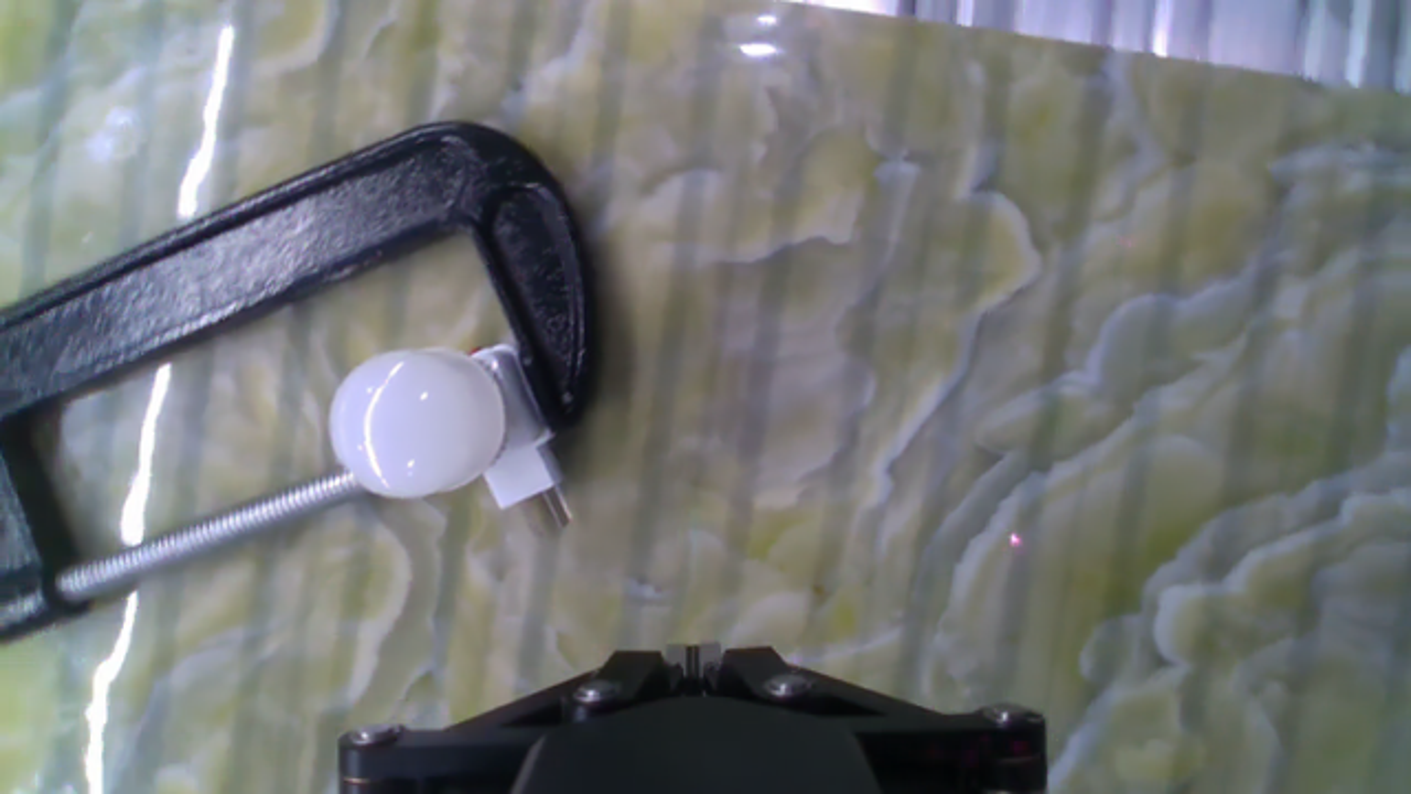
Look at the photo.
How far off is the bulb from whoever took this picture? 0.326 metres
From this photo, how wide is the bulb? 0.055 metres
